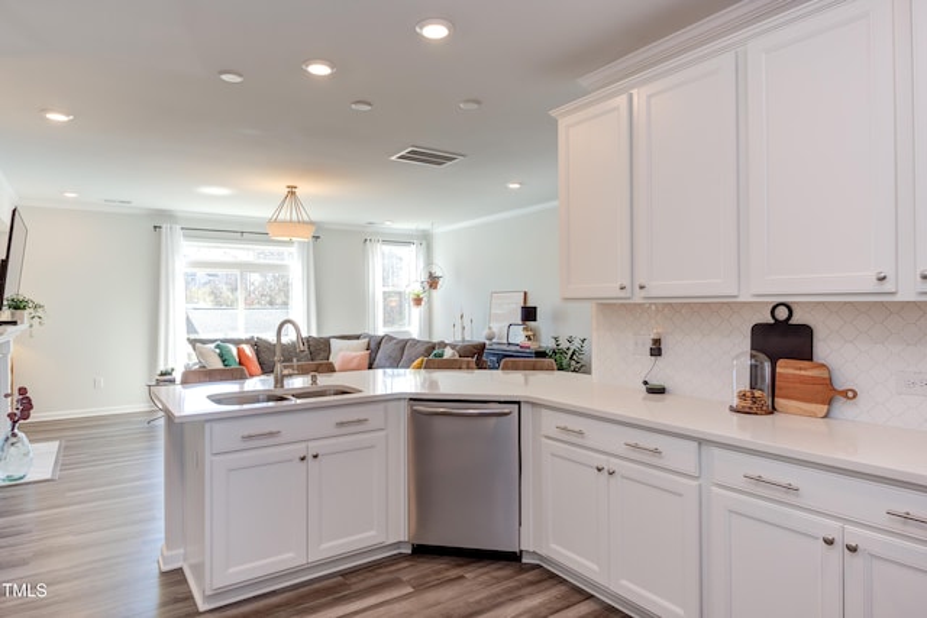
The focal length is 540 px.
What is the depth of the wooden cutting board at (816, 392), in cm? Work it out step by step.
Opposite edges: (774, 392), (857, 393)
Physical size ≈ 33.3 cm
Size in pixels = √((857 - 774)² + (393 - 392)²) = 83 px
Distance from the camera = focal length · physical size / size in pixels = 540 · 33.3 / 83 = 216.7 cm
